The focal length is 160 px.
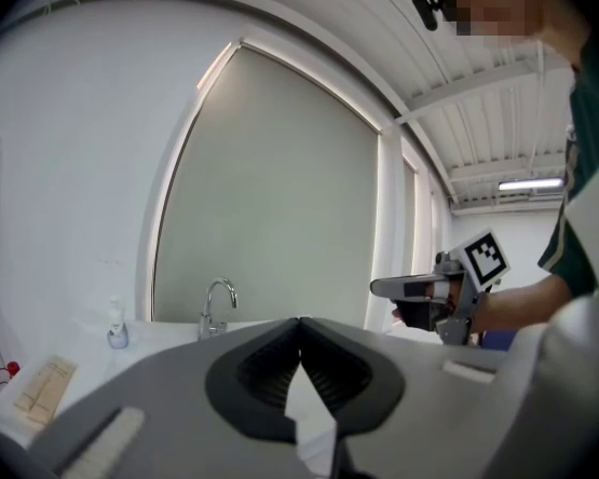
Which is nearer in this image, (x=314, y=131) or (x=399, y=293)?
(x=399, y=293)

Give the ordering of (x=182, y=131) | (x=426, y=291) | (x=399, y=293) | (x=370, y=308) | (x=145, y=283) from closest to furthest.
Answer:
(x=426, y=291) → (x=399, y=293) → (x=145, y=283) → (x=182, y=131) → (x=370, y=308)

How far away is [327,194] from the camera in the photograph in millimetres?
1059

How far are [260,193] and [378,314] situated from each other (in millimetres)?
1343

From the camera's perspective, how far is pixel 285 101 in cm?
88.8

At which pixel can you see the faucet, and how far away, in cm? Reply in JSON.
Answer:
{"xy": [206, 323], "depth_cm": 46.1}

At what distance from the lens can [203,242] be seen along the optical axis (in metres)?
0.65

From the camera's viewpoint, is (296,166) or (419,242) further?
(419,242)

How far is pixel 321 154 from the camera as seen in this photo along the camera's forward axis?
1036 mm

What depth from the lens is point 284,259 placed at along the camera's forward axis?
2.862 feet

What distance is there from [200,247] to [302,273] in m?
0.57

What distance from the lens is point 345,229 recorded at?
3.796 ft

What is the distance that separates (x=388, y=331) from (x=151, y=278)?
1.76 meters

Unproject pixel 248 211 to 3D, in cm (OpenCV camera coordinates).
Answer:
(-24.7, -13.6, 76.7)

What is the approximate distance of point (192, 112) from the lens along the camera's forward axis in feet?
1.93

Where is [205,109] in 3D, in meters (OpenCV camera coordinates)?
(-0.478, -0.678, 0.636)

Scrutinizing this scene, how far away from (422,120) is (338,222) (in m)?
1.81

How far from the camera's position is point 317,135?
3.372ft
